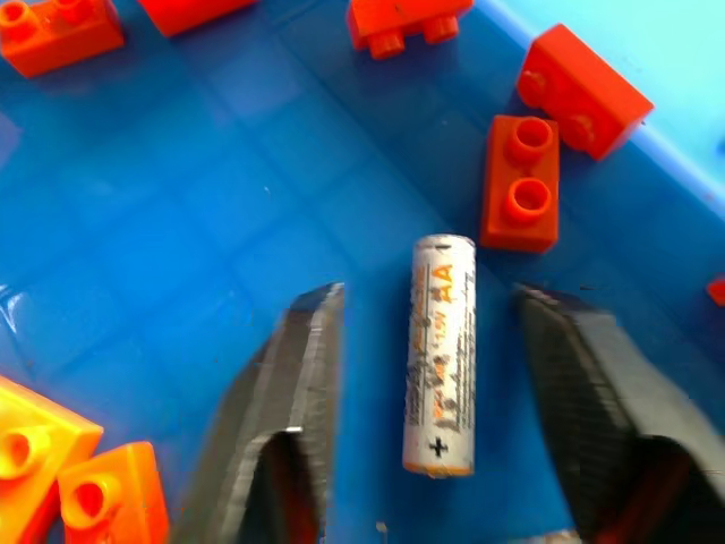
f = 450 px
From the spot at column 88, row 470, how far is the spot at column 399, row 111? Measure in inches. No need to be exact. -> Just about 5 in.
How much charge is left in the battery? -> Can't tell from the photo.
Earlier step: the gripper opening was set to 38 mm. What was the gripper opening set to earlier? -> The gripper opening was set to 38 mm.
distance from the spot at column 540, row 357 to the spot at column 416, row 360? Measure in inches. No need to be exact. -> Somewhere around 1 in.
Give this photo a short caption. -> Gripper over an AA battery among toy bricks
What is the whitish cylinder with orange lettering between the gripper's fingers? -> It is an AA battery.
